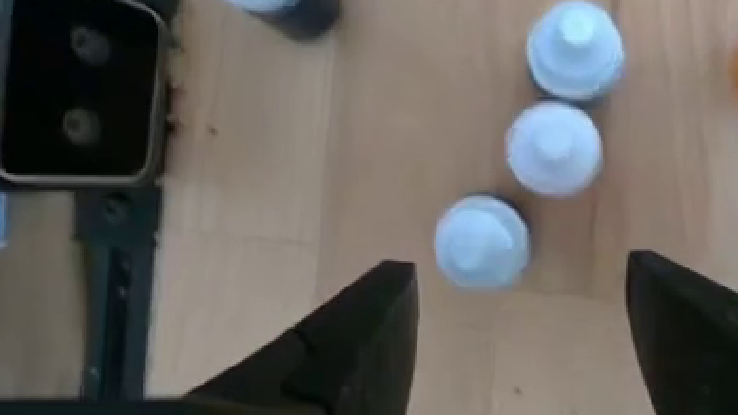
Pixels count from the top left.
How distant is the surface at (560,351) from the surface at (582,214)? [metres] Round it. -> 0.03 m
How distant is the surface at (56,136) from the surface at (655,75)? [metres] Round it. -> 0.13 m
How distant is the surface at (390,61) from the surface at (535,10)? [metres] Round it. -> 0.04 m
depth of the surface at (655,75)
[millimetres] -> 134 mm
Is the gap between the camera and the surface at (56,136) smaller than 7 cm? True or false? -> false
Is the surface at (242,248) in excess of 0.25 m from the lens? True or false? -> false
